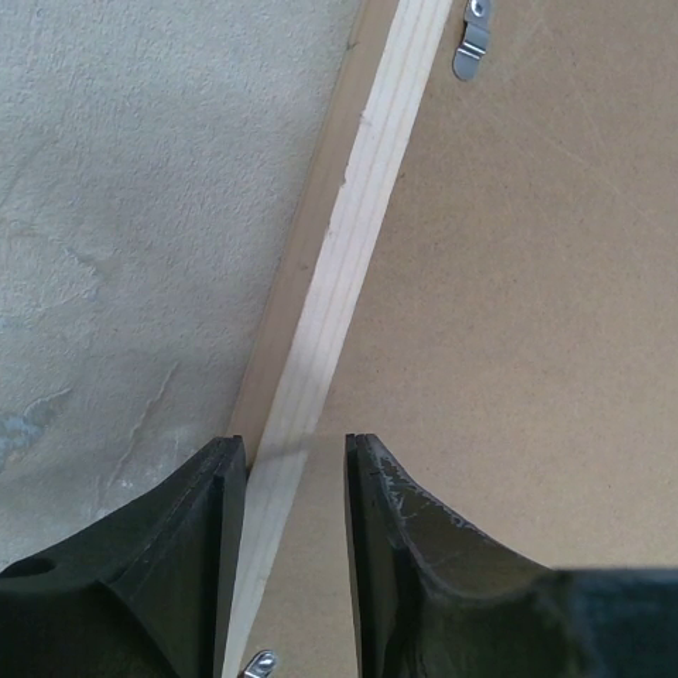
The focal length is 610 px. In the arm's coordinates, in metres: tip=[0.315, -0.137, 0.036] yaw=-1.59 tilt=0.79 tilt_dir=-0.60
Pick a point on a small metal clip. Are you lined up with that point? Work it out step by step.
Small metal clip: pixel (475, 41)
Where the gripper would land if it went straight down: (282, 437)
Offset right in the picture ≈ 0.060 m
Offset up in the picture ≈ 0.102 m
Picture right, in the arm's axes = (cos(yaw), sin(yaw)) = (cos(-1.59), sin(-1.59)) = (-0.019, -1.000)
Picture up, in the arm's axes = (-sin(yaw), cos(yaw)) = (1.000, -0.019)
Move = offset right × picture right + offset up × picture up = 0.060 × (-0.019, -1.000) + 0.102 × (1.000, -0.019) = (0.101, -0.062) m
Target = tip + move = (0.315, -0.137) + (0.101, -0.062) = (0.416, -0.199) m
Length of the move = √(0.101² + (-0.062)²) = 0.119 m
Lined up (within 0.02 m)? 0.119 ≥ 0.02, so no
